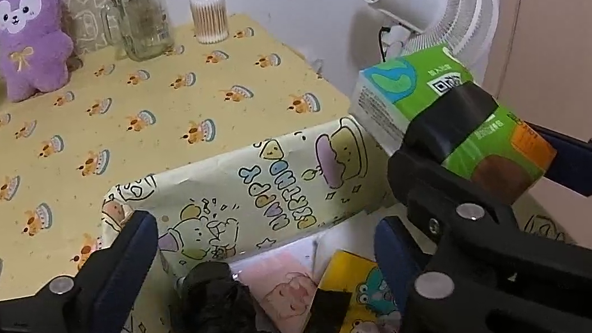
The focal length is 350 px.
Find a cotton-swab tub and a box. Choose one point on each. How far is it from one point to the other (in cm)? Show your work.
Cotton-swab tub: pixel (210, 19), depth ~ 52.3 cm
Box: pixel (260, 182), depth ~ 18.2 cm
Gap in the image plane ~ 21.3 cm
Depth gap = 52.3 - 18.2 = 34.1 cm
Distance = sqrt(gap in the image plane**2 + depth gap**2) = sqrt(21.3**2 + 34.1**2) = 40.2 cm
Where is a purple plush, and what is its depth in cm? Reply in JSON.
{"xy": [30, 30], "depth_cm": 42.2}
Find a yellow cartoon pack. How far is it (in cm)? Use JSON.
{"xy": [367, 305], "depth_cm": 14.2}
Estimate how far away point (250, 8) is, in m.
0.66
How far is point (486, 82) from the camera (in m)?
1.07
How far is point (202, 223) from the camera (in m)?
0.18
